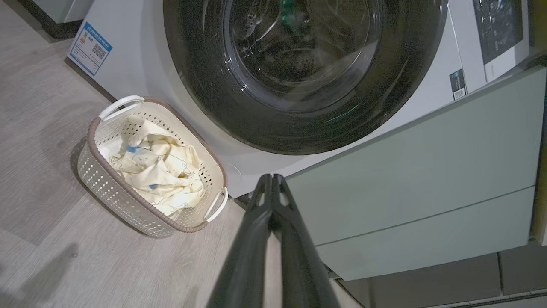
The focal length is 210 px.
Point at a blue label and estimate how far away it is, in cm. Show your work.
Pixel: (90, 47)
Endpoints: (75, 37), (104, 61)
Size in the image = √((104 − 75)² + (61 − 37)²) = 38 px
Real size ≈ 7.6 cm
Depth = focal length × real size / size in the image = 210 × 7.6 / 38 = 42.0 cm
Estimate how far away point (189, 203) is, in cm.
51.4
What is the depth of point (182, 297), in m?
0.471
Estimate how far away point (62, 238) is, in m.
0.354
